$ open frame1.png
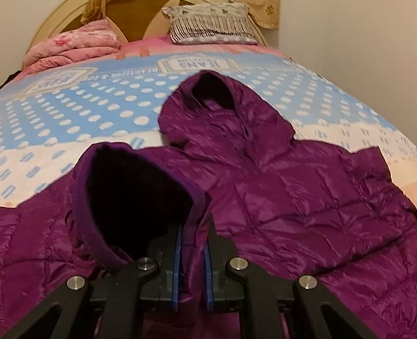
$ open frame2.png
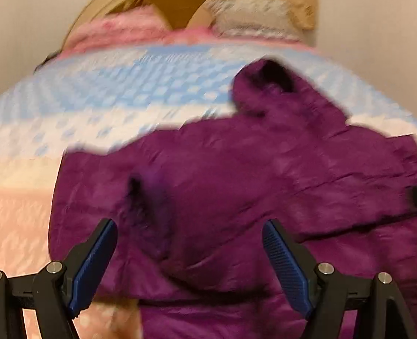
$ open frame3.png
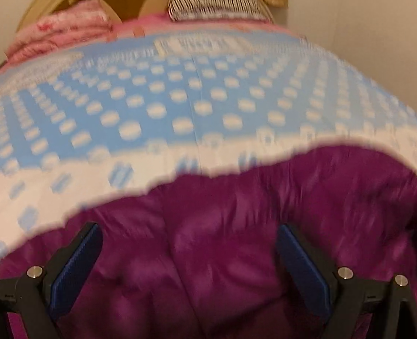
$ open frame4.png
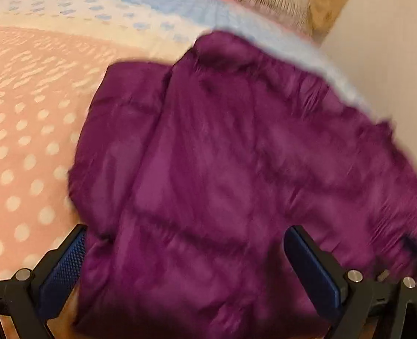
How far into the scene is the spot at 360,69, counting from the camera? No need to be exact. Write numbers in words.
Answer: One hundred sixty-one centimetres.
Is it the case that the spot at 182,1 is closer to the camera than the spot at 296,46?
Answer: Yes.
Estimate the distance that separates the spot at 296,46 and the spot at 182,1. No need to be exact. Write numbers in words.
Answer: Forty-nine centimetres.
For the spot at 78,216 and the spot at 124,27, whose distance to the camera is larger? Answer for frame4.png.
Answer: The spot at 124,27.
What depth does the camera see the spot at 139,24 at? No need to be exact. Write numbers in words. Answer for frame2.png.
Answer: One hundred four centimetres.
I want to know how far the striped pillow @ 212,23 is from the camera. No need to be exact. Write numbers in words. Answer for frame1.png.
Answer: One hundred twenty-one centimetres.
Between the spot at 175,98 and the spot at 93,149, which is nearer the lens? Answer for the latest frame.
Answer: The spot at 93,149.
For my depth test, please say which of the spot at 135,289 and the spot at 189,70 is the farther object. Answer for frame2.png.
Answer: The spot at 189,70.
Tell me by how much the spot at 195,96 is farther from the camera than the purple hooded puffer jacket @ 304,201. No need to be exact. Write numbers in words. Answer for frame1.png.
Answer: Nineteen centimetres.
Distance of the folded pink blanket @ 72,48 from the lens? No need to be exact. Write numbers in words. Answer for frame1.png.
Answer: Ninety-two centimetres.
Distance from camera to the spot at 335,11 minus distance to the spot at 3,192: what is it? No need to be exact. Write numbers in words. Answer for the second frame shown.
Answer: One hundred eight centimetres.
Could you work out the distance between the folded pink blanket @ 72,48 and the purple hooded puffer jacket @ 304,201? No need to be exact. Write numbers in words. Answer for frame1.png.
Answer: One hundred twenty-six centimetres.
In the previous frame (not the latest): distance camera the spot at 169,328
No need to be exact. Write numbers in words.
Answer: Twelve centimetres.
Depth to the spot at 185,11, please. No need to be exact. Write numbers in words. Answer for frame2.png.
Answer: One hundred thirty-two centimetres.
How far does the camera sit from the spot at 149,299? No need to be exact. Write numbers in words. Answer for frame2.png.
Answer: Fifteen centimetres.
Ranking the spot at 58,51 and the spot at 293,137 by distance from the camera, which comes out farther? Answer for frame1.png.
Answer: The spot at 58,51.
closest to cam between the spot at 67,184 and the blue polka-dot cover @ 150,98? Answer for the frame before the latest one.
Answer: The spot at 67,184.
